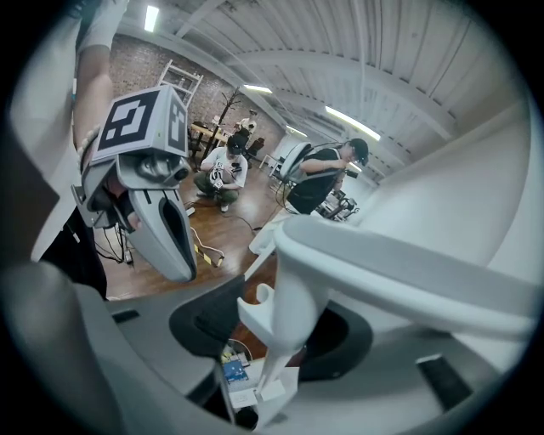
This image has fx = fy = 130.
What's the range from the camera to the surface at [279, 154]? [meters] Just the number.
5.27
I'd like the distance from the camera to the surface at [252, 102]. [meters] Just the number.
4.30
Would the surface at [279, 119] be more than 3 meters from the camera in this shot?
Yes
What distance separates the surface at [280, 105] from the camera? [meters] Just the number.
4.25
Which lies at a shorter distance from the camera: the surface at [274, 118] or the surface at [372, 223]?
surface at [372, 223]
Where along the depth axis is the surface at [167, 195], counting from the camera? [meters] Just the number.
0.13
